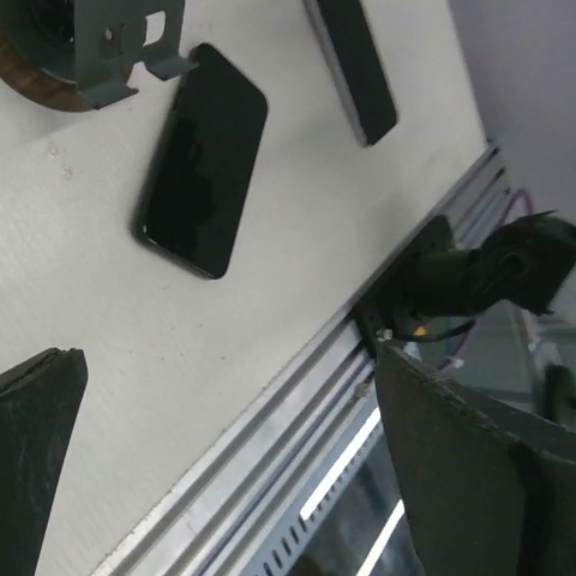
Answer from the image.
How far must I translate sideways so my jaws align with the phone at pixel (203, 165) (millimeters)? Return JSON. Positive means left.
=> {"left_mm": 17}
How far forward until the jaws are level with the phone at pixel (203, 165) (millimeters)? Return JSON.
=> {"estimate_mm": 195}
